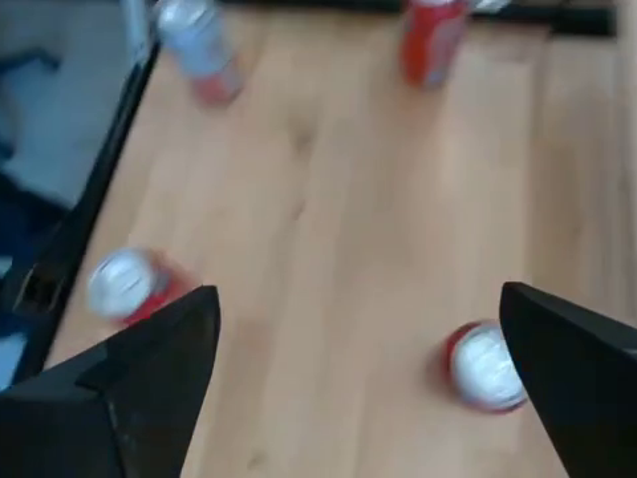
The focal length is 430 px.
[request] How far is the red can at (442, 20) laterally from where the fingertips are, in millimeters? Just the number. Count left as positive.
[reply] -111
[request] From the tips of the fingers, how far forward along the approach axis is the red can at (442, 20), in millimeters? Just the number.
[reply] 368
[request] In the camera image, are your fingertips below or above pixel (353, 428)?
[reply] above
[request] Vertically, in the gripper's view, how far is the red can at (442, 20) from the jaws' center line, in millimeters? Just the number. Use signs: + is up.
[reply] +109
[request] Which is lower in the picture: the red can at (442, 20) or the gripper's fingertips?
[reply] the gripper's fingertips
